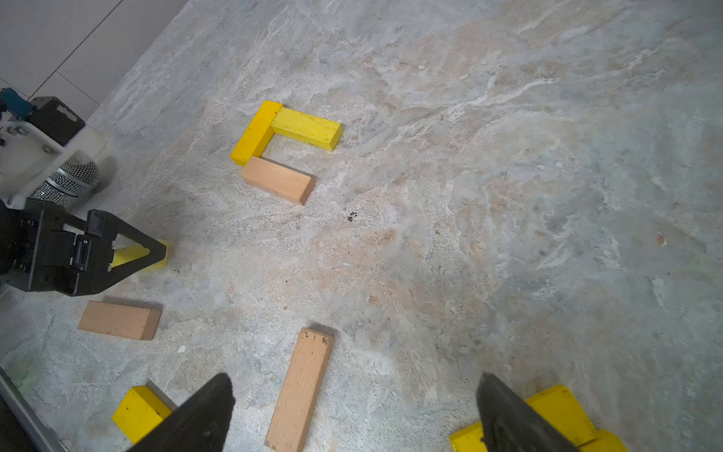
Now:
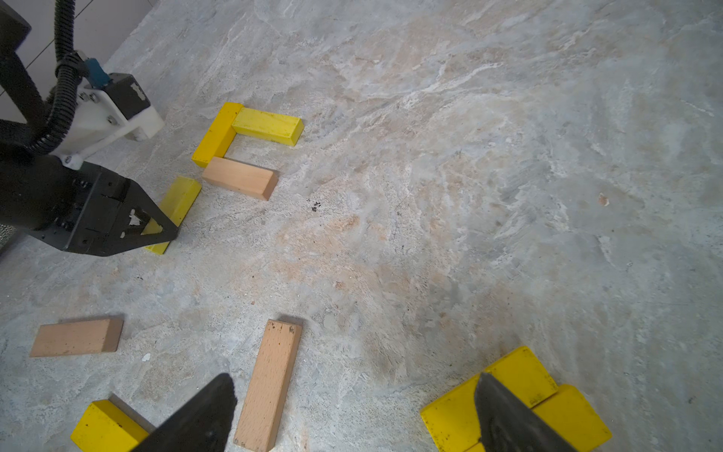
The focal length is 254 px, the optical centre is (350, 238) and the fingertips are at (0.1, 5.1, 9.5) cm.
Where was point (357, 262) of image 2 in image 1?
[392, 278]
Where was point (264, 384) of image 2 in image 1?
[296, 391]
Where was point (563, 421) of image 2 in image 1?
out of view
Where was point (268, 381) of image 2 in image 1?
[300, 389]
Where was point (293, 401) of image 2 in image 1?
[322, 410]
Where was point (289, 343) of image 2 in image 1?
[322, 354]
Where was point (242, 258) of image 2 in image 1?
[276, 262]
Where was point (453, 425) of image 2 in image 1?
out of view
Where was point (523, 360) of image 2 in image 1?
[563, 401]
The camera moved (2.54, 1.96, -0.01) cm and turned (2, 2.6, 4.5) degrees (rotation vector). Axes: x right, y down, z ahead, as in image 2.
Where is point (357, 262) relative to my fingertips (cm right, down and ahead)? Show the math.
In image 1: (392, 278)
Lens distortion: small
With the camera's turn undone = (392, 278) rotated by (-2, -2.6, -4.5) degrees = (384, 284)
Shift in x = 384 - 357 = 27 px
Pixels from centre = 384 - 350 = 34 px
Depth = (focal length × move right - pixels from centre × move ahead) / shift = (254 × 2.54 - 34 × (-0.01)) / 27 = (645.16 - (-0.34)) / 27 = 645.5 / 27 = 23.9 cm
Right of the camera ≈ 0.7 cm
Down from the camera ≈ 2.1 cm
From the fingertips = (right, down, depth) - fingertips = (0.7, 2.1, 23.9) - (0.1, 5.1, 9.5) = (0.6, -3.0, 14.4) cm
Between the fingers? no
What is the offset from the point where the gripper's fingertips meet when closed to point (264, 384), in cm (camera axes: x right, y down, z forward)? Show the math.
In image 1: (296, 391)
Lens distortion: small
With the camera's turn undone = (296, 391) rotated by (-2, -2.6, -4.5) degrees = (295, 409)
Shift in x = 295 - 264 = 31 px
Pixels from centre = 295 - 350 = -55 px
Depth = (focal length × move right - pixels from centre × move ahead) / shift = (254 × 2.54 - (-55) × (-0.01)) / 31 = (645.16 - 0.55) / 31 = 644.61 / 31 = 20.8 cm
Right of the camera ≈ -7.1 cm
Down from the camera ≈ 11.1 cm
From the fingertips = (right, down, depth) - fingertips = (-7.1, 11.1, 20.8) - (0.1, 5.1, 9.5) = (-7.2, 6.0, 11.3) cm
Between the fingers? no
